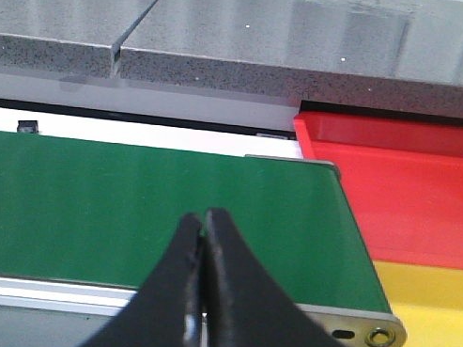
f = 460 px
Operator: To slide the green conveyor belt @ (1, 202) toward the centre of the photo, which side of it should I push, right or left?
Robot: left
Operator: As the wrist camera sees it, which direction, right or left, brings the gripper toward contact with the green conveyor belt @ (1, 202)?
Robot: left
